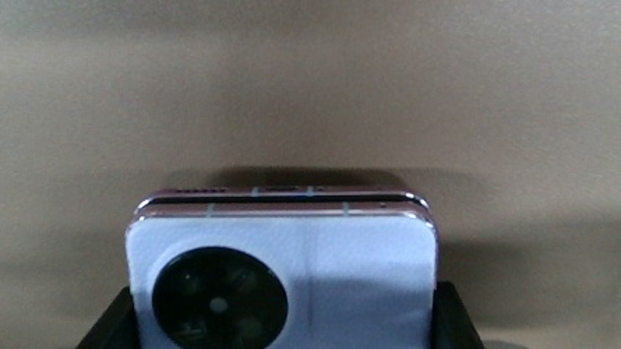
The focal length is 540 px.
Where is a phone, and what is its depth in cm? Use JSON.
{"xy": [282, 299], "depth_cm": 12.5}
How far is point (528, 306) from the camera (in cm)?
14.9
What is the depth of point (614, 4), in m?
0.12
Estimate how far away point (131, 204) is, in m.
0.15
